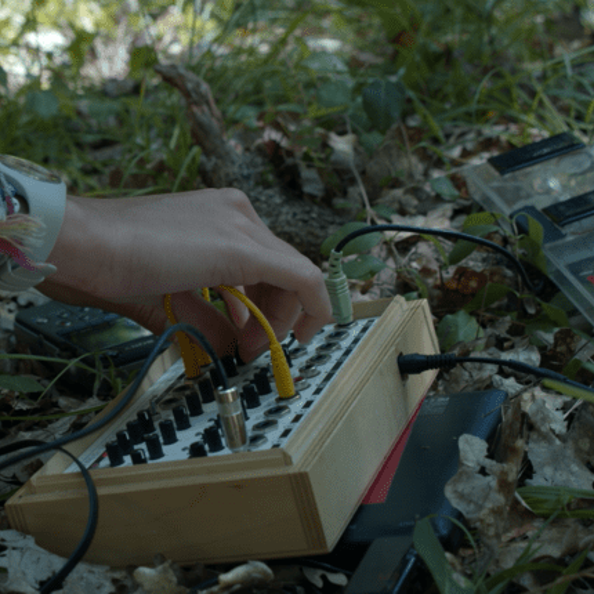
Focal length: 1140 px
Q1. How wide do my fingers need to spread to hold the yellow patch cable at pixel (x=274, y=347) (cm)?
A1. 0.5

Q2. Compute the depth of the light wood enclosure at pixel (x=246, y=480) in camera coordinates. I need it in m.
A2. 0.517

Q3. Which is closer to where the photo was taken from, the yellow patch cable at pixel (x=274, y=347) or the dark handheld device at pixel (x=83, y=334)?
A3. yellow patch cable

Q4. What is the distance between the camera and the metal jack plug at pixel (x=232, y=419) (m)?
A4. 0.540

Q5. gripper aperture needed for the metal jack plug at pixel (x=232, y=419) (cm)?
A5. 1.1

